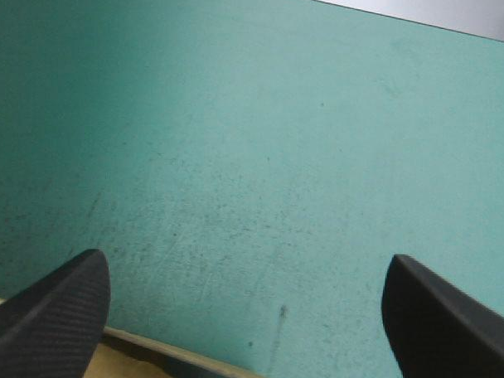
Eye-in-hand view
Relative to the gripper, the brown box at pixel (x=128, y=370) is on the left.
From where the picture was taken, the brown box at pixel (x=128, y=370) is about thirty-three centimetres away.
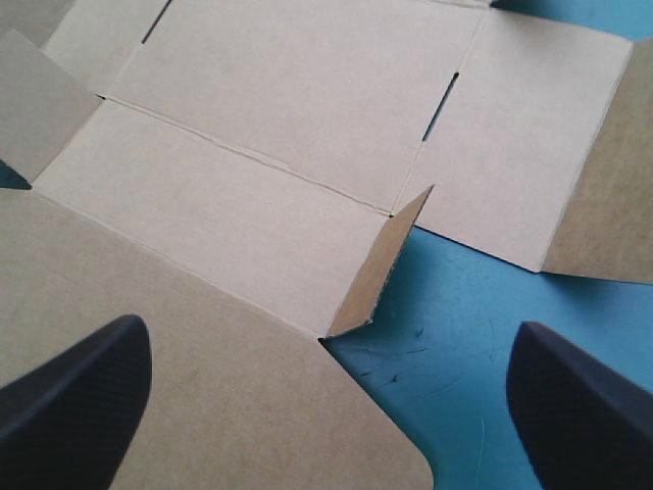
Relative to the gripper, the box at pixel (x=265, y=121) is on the left.
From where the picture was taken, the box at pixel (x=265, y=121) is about forty centimetres away.
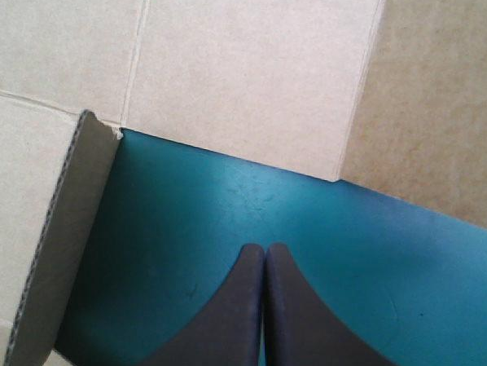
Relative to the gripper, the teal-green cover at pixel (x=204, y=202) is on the left.
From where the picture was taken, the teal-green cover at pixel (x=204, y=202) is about eighteen centimetres away.
